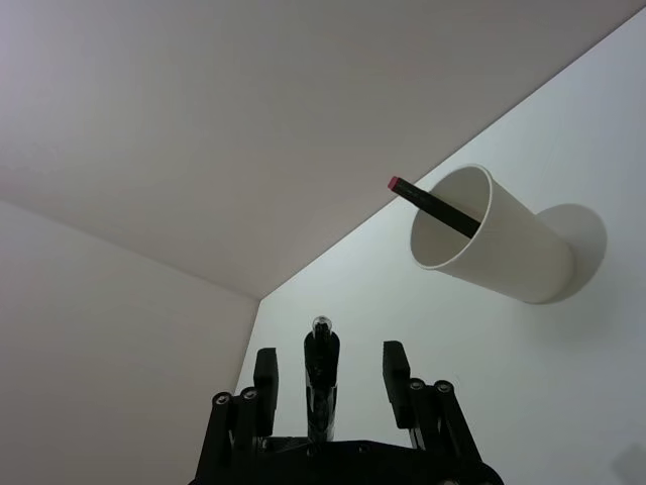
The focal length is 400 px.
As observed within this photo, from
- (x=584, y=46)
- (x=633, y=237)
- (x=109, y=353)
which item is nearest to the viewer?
(x=633, y=237)

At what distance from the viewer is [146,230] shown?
2.820 feet

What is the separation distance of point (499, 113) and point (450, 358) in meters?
0.286

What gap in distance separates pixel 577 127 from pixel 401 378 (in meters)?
0.331

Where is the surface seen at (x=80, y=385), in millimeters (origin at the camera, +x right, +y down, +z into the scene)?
(-500, 296, 818)

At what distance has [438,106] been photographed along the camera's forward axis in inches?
18.55

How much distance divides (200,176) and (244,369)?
503mm

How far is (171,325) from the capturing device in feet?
3.045

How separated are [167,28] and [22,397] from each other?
754mm

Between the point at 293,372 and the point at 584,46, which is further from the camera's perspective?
the point at 293,372

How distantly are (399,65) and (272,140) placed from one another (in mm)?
212

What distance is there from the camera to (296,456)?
10.2 centimetres

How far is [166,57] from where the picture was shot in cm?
47.7

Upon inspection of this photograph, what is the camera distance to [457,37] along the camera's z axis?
1.307ft

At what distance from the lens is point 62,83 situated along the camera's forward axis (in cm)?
54.0

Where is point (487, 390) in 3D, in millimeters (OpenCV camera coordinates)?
(142, 126, 338)

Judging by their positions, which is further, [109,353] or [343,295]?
[109,353]

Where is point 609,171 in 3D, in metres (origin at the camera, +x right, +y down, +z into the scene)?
(0.230, -0.057, 0.314)

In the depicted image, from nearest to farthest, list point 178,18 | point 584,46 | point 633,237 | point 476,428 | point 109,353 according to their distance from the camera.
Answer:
point 633,237
point 476,428
point 584,46
point 178,18
point 109,353

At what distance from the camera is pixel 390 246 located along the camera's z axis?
0.573m

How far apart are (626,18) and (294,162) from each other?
0.406 metres

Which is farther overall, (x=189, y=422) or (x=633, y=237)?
(x=189, y=422)

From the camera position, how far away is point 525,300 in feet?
1.062
